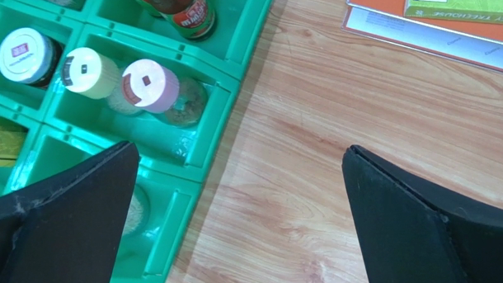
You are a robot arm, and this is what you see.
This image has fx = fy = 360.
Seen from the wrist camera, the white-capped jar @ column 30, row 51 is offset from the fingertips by 23cm to the left.
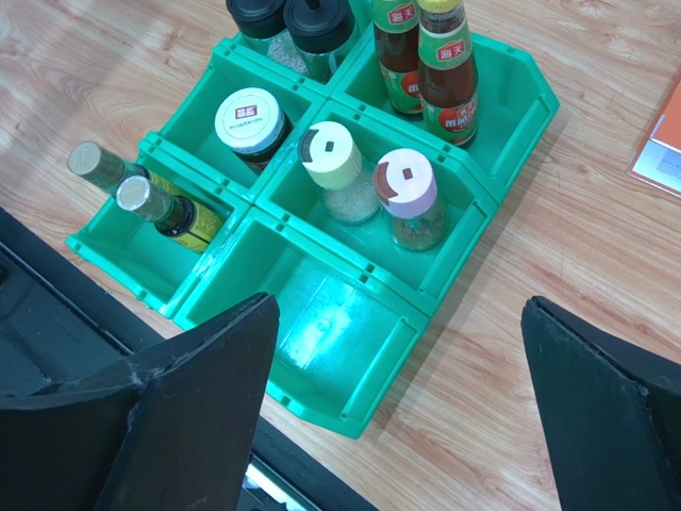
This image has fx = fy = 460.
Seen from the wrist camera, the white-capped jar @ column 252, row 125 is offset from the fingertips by 13cm to the left.
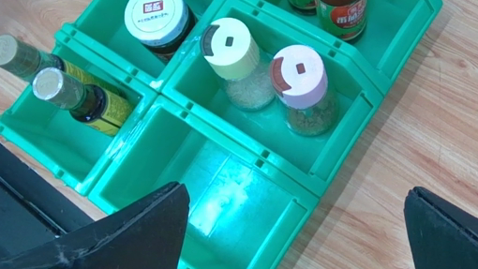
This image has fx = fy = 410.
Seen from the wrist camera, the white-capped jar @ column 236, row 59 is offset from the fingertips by 5cm to the left.
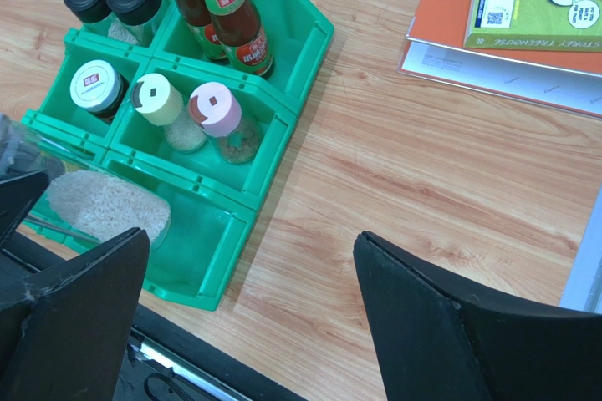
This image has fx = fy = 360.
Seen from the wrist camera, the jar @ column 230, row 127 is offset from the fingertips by 2cm to the left.
